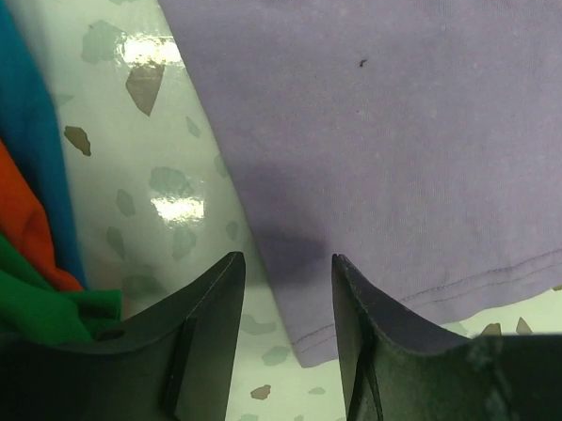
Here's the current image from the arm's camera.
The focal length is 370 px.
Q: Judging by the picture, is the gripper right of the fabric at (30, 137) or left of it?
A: right
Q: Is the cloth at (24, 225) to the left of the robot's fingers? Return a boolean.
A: true
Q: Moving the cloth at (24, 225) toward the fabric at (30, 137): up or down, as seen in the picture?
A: up
